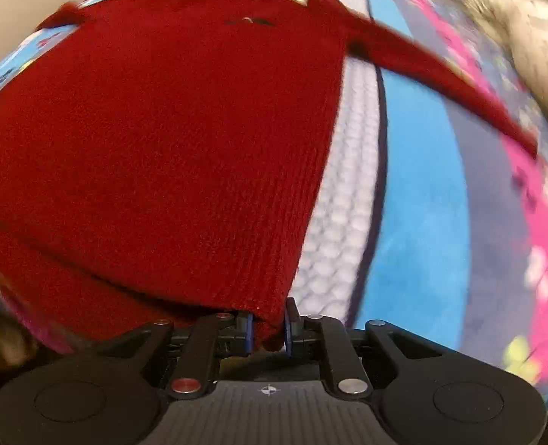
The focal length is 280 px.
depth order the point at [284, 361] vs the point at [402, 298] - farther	The point at [402, 298]
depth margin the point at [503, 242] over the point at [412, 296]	37 millimeters
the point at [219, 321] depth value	95 millimeters
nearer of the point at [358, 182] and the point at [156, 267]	The point at [156, 267]
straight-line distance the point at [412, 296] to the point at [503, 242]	155 millimeters
